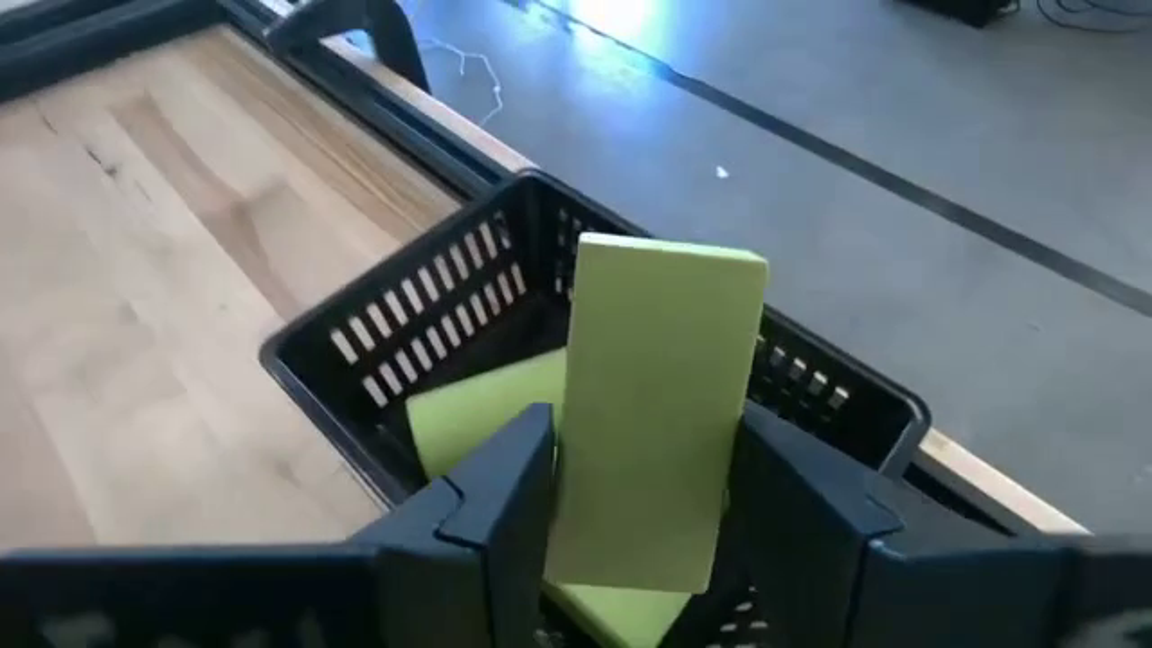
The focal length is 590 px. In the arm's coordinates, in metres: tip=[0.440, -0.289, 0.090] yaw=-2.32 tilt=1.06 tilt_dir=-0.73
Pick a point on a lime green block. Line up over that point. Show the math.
Lime green block: at (657, 396)
Where the gripper would land: (646, 425)
Error right in the picture ≈ 0.002 m
Error up in the picture ≈ -0.004 m
Picture right, in the arm's axes = (cos(yaw), sin(yaw)) = (cos(-2.32), sin(-2.32)) = (-0.681, -0.732)
Picture up, in the arm's axes = (-sin(yaw), cos(yaw)) = (0.732, -0.681)
Move = error right × picture right + error up × picture up = 0.002 × (-0.681, -0.732) + (-0.004) × (0.732, -0.681) = (-0.004, 0.001) m
Goal = tip + move = (0.440, -0.289) + (-0.004, 0.001) = (0.436, -0.288) m
Distance to move = √((-0.004)² + 0.001²) = 0.004 m
Lined up already (within 0.02 m)? 0.004 < 0.02, so yes
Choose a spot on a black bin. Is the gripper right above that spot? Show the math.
Black bin: at (362, 333)
Where the gripper would land: (646, 425)
Error right in the picture ≈ -0.090 m
Error up in the picture ≈ 0.070 m
Picture right, in the arm's axes = (cos(yaw), sin(yaw)) = (cos(-2.32), sin(-2.32)) = (-0.681, -0.732)
Picture up, in the arm's axes = (-sin(yaw), cos(yaw)) = (0.732, -0.681)
Move = error right × picture right + error up × picture up = -0.090 × (-0.681, -0.732) + 0.070 × (0.732, -0.681) = (0.113, 0.018) m
Goal = tip + move = (0.440, -0.289) + (0.113, 0.018) = (0.553, -0.271) m
Distance to move = √(0.113² + 0.018²) = 0.114 m
Lined up (within 0.02 m)? 0.114 ≥ 0.02, so no
